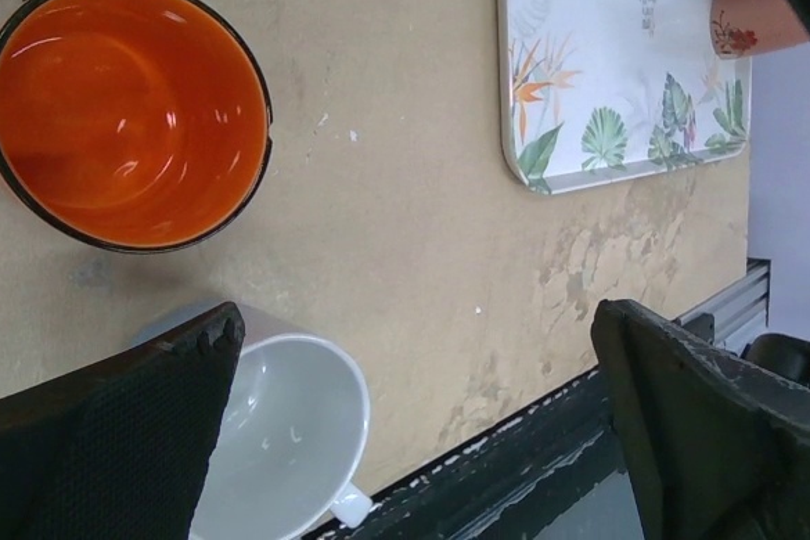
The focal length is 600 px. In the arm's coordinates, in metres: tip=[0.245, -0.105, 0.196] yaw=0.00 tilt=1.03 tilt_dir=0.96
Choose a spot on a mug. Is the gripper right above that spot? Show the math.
Mug: pixel (117, 103)
Going straight down, the gripper lands at: (170, 248)
Gap right in the picture ≈ -0.025 m
Gap up in the picture ≈ 0.065 m
Picture right, in the arm's axes = (cos(yaw), sin(yaw)) = (cos(0.00), sin(0.00)) = (1.000, 0.000)
Picture up, in the arm's axes = (-sin(yaw), cos(yaw)) = (0.000, 1.000)
Move = gap right × picture right + gap up × picture up = -0.025 × (1.000, 0.000) + 0.065 × (0.000, 1.000) = (-0.025, 0.065) m
Target = tip + move = (0.245, -0.105) + (-0.025, 0.065) = (0.220, -0.040) m
Length of the move = √((-0.025)² + 0.065²) = 0.070 m
Lined up (within 0.02 m)? 0.070 ≥ 0.02, so no
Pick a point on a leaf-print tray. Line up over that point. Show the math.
Leaf-print tray: pixel (626, 103)
Going straight down, the gripper lands at: (170, 248)
Gap right in the picture ≈ 0.393 m
Gap up in the picture ≈ 0.106 m
Picture right, in the arm's axes = (cos(yaw), sin(yaw)) = (cos(0.00), sin(0.00)) = (1.000, 0.000)
Picture up, in the arm's axes = (-sin(yaw), cos(yaw)) = (0.000, 1.000)
Move = gap right × picture right + gap up × picture up = 0.393 × (1.000, 0.000) + 0.106 × (0.000, 1.000) = (0.393, 0.106) m
Target = tip + move = (0.245, -0.105) + (0.393, 0.106) = (0.638, 0.001) m
Length of the move = √(0.393² + 0.106²) = 0.407 m
Lined up to begin with (within 0.02 m)? 0.407 ≥ 0.02, so no
